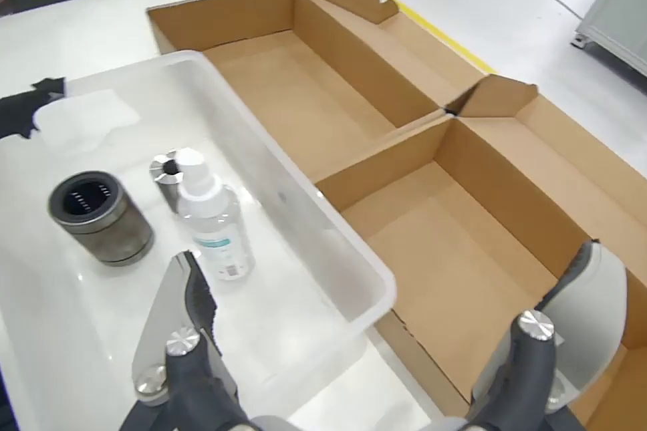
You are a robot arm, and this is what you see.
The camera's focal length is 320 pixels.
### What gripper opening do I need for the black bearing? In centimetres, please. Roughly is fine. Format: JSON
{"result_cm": 5}

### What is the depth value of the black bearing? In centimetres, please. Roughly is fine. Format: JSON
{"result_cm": 23}

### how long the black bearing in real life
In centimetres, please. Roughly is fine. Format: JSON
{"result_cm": 8}

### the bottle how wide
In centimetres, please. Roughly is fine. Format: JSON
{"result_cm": 4}

